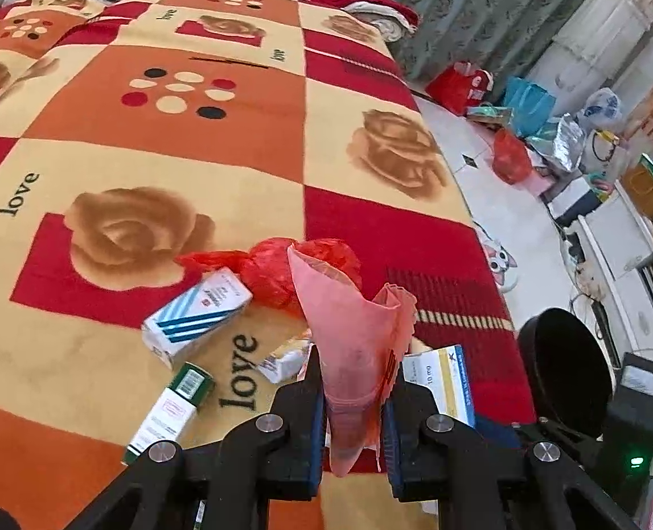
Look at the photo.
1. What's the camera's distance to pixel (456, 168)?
Roughly 1528 mm.
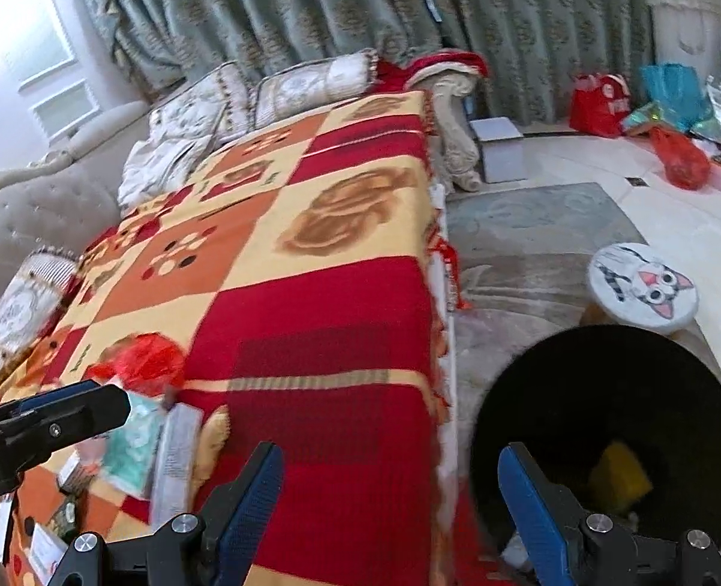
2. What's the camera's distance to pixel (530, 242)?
Roughly 1040 mm.
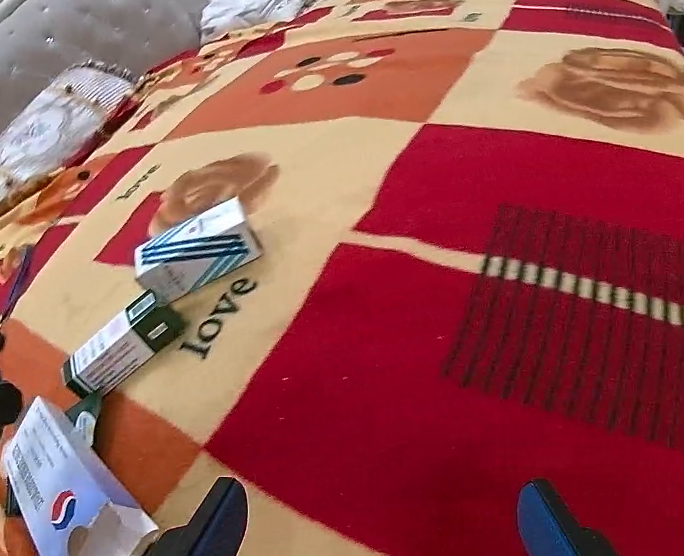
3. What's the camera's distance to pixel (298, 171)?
Roughly 311 mm.
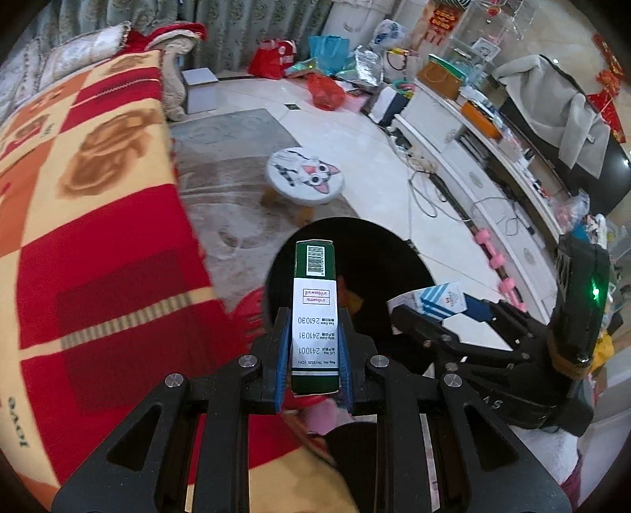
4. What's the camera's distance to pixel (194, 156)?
Roughly 891 mm.
